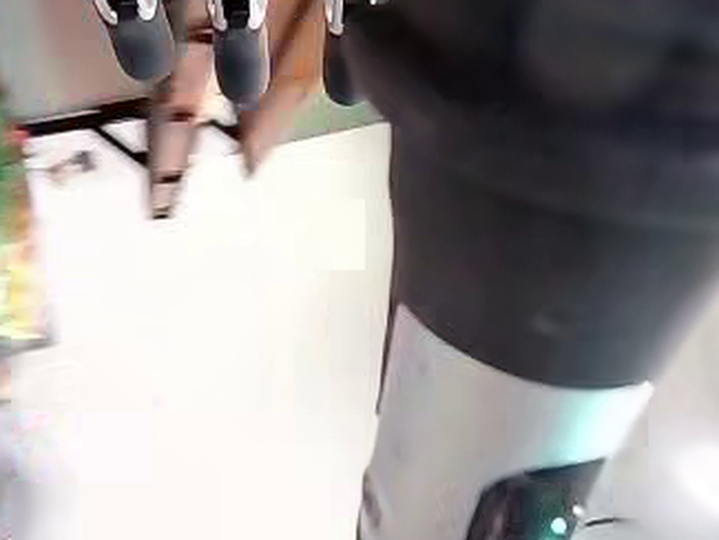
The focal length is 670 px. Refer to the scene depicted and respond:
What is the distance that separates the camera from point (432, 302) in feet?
0.28

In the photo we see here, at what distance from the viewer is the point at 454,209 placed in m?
0.07

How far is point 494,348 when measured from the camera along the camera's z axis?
0.08 m

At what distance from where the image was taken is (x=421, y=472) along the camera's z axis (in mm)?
103

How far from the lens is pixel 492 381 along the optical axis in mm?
87

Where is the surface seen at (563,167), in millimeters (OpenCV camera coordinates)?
(19, -10, 65)

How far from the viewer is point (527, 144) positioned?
0.07 metres

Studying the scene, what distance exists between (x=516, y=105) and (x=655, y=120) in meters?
0.01

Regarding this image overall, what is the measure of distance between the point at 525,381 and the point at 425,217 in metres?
0.02

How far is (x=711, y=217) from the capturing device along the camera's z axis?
0.07m

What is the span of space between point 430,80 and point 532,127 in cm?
1.1

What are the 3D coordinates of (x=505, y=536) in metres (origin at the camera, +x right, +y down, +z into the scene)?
(0.022, 0.040, 0.104)

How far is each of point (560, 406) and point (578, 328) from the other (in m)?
0.01

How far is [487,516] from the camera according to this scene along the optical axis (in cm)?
10.2

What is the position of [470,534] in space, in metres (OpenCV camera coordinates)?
(0.017, 0.040, 0.105)

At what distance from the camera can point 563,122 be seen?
0.206 feet

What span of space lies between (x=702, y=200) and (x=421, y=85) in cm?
2.8
